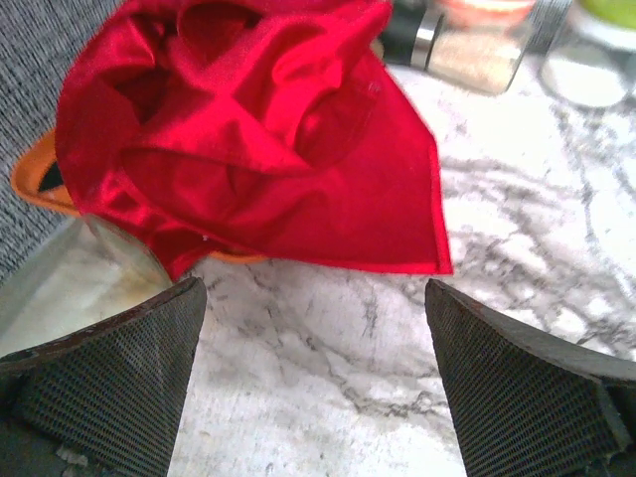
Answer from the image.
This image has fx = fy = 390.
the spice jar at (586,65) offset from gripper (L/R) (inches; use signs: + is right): 9.7
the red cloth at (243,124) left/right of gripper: left
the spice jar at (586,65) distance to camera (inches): 13.5
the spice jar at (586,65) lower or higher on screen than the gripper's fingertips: higher
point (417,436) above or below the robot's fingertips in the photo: below
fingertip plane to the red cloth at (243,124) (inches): 4.2
